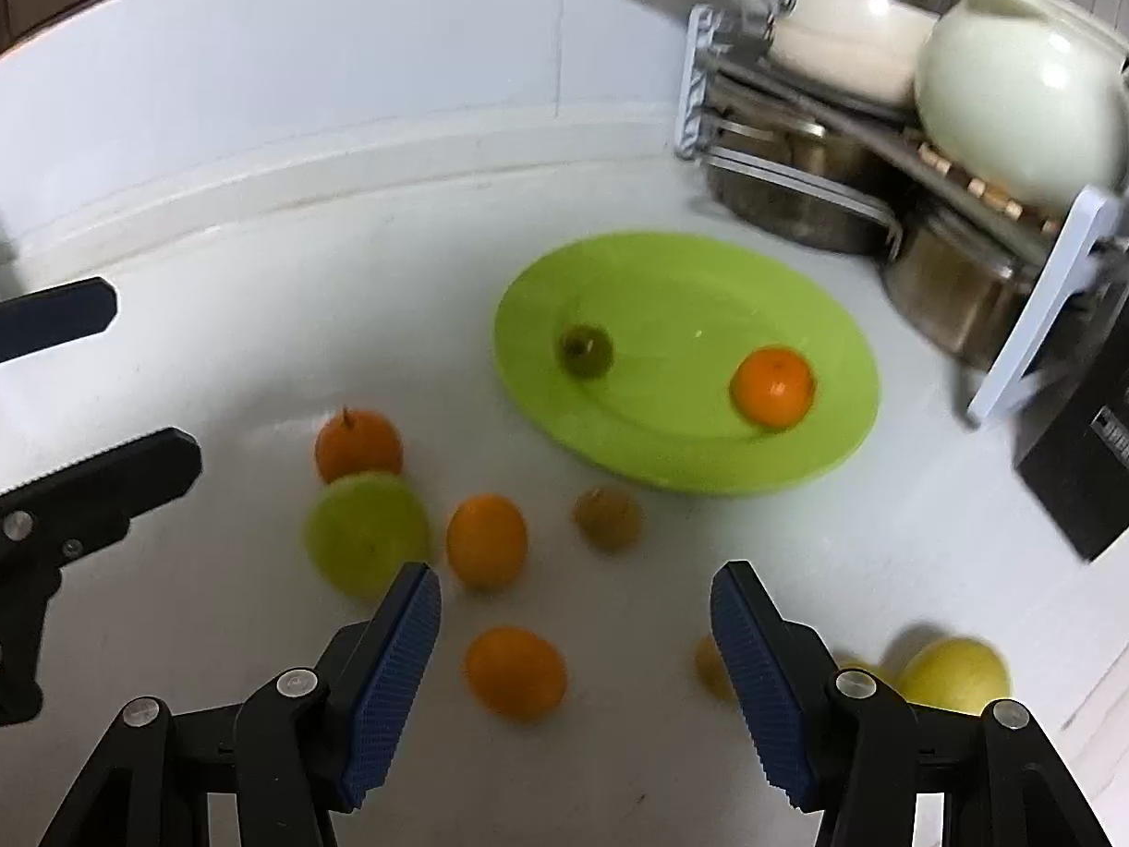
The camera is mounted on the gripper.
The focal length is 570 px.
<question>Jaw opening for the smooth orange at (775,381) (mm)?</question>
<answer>Around 40 mm, I'd say.</answer>
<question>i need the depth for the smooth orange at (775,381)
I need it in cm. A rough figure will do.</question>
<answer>About 26 cm from the camera.</answer>
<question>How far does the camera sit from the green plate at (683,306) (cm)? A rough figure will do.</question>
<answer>The camera is 35 cm from the green plate at (683,306).</answer>
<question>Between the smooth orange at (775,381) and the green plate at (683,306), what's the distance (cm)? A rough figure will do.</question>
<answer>Looks like 11 cm.</answer>
